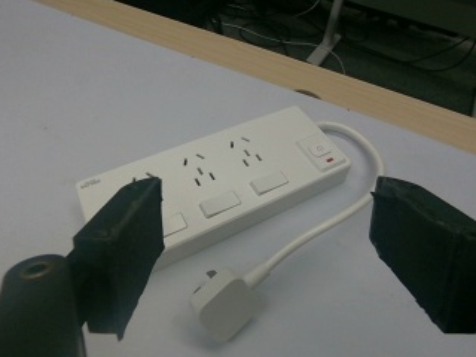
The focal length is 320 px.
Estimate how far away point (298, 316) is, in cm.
22.1
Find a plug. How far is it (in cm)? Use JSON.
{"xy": [225, 302], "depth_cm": 19.4}
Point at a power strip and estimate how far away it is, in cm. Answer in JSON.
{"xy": [256, 167], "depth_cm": 26.9}
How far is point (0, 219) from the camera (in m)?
0.256
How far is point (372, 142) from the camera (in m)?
0.329
